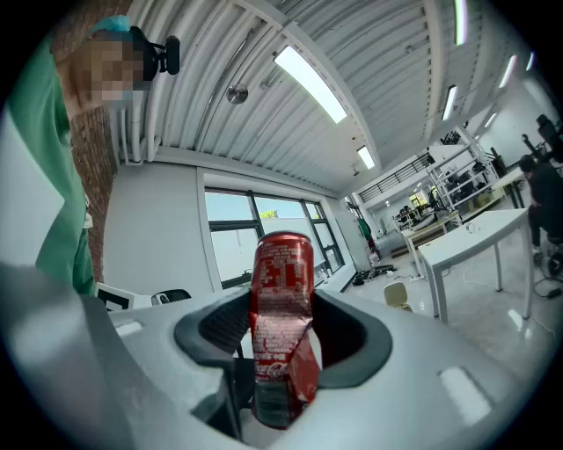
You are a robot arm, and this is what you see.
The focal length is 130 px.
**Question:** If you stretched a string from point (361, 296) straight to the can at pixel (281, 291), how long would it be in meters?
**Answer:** Around 2.77 m.

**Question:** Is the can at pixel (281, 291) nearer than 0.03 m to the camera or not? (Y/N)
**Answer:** N.

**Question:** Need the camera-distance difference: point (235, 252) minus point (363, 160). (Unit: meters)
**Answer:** Around -0.64 m.

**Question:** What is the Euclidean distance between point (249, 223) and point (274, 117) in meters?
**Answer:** Around 1.66 m.

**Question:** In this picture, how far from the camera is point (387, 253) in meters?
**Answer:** Around 3.86 m.

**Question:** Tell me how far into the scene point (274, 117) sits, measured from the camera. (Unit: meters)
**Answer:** Around 1.51 m.

